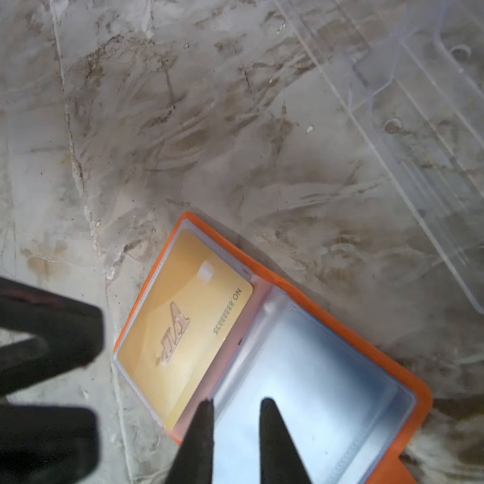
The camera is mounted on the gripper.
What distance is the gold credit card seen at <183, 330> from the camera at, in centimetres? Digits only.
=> 16.6
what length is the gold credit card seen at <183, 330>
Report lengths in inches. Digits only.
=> 3.3
